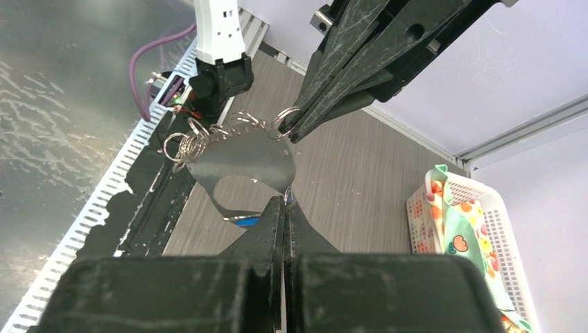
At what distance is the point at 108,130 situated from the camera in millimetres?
487

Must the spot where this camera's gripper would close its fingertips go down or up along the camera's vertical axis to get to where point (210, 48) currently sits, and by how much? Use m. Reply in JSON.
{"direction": "up", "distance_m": 0.194}

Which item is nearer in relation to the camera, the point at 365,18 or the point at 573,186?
the point at 365,18

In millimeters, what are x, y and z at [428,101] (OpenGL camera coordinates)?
(385, 191, -831)

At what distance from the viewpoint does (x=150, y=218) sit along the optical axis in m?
0.47

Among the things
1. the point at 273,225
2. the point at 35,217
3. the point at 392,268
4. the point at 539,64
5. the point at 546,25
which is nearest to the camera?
the point at 392,268

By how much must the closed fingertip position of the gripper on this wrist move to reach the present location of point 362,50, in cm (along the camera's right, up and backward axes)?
(4.0, 7.8, -0.2)

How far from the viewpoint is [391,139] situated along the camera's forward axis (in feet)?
2.64

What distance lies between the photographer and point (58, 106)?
467 mm

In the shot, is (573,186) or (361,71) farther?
(573,186)

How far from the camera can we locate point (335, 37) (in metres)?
0.15

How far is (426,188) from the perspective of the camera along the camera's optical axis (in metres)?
0.63

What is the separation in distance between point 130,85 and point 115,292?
0.58 meters

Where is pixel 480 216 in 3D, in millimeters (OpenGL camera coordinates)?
(475, -114, -742)

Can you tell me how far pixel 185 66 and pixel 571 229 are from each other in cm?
88.2

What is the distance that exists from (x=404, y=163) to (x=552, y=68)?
37.7 cm

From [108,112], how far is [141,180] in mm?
132

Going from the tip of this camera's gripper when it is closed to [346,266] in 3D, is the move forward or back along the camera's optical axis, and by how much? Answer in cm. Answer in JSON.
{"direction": "back", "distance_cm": 11.5}

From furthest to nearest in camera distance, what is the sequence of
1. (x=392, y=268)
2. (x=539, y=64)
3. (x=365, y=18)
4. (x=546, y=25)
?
(x=539, y=64) > (x=546, y=25) > (x=365, y=18) > (x=392, y=268)

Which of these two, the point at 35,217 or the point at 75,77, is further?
the point at 75,77

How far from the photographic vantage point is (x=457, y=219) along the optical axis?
57.2 centimetres

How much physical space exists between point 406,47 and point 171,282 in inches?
6.03

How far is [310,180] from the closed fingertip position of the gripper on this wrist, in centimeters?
48.6

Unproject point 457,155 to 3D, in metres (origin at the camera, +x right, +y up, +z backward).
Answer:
(0.534, 0.046, -0.954)

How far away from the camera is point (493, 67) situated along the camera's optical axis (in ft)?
2.30

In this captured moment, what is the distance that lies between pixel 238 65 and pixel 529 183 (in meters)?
0.78

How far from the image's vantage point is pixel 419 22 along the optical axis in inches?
5.60
